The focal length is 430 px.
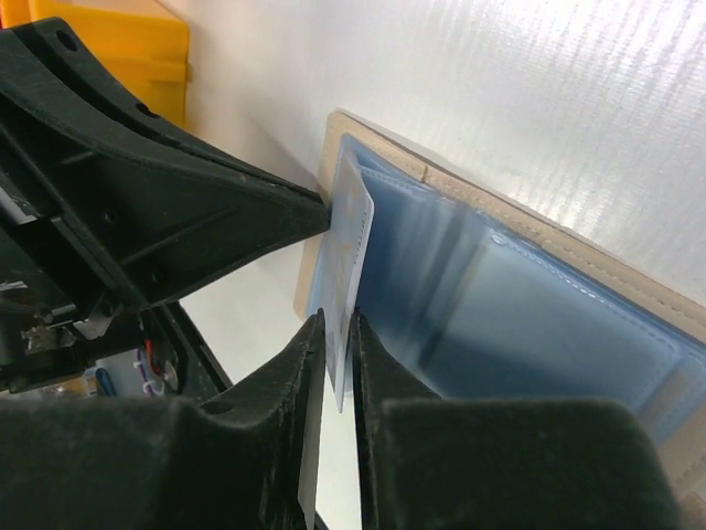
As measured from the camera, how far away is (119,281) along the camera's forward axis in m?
0.164

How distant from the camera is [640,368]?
0.103 metres

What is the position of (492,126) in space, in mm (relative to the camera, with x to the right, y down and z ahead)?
(39, -41, 124)

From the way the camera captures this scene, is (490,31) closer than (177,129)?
Yes

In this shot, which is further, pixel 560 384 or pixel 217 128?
pixel 217 128

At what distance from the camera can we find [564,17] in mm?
105

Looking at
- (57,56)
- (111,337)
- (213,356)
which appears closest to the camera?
(57,56)

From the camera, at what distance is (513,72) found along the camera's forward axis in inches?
4.59

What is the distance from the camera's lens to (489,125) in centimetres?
12.5

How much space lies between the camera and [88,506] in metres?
0.030

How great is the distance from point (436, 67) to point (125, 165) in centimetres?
10.9

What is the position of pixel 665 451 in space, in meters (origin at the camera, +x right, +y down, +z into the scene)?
(0.075, 0.044, 0.103)

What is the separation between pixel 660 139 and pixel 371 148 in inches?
3.65

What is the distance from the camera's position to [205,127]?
0.879 ft

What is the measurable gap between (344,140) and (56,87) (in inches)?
3.85

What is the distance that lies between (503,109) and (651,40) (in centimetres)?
3.6

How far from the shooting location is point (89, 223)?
0.150 m

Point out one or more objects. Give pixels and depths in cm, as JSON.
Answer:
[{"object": "open card holder", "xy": [530, 320], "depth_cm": 12.4}]
